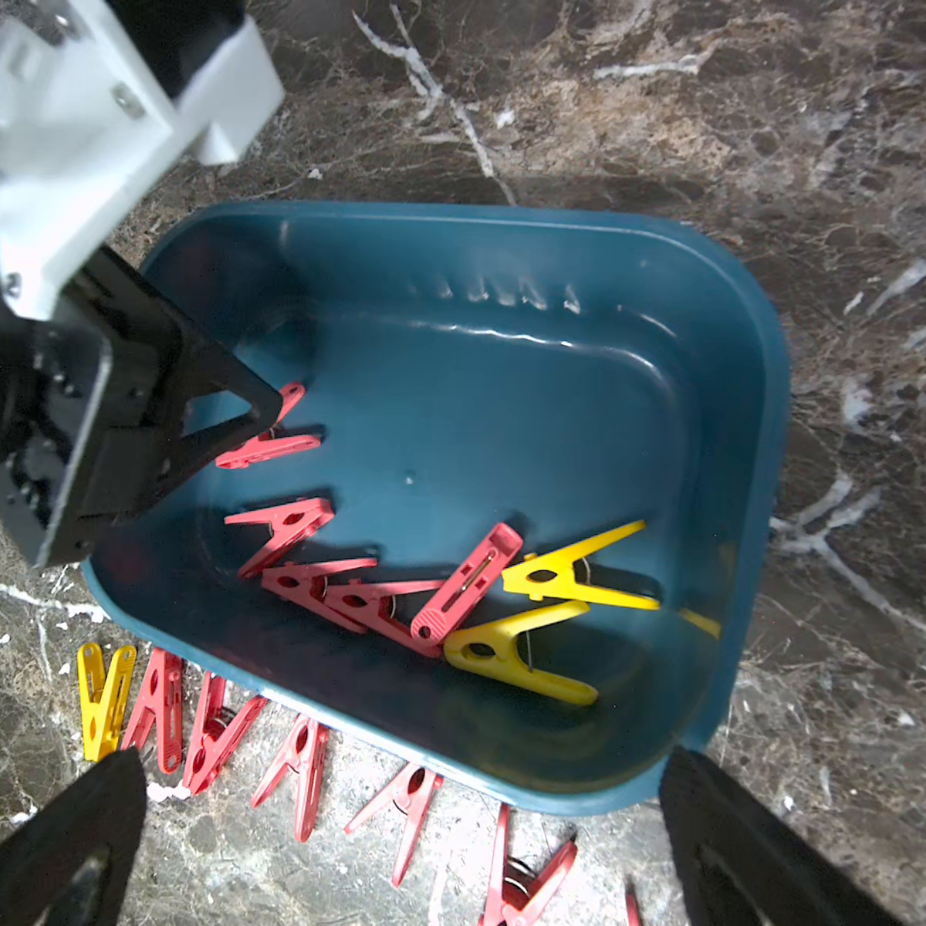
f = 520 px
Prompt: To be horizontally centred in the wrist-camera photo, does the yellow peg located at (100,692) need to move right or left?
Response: right

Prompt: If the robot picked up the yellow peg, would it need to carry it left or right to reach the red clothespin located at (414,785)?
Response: right

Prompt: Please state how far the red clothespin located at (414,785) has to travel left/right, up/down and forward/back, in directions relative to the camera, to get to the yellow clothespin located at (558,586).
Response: 54mm right, 80mm up, 16mm back

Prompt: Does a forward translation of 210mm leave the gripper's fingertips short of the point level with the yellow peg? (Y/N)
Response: N

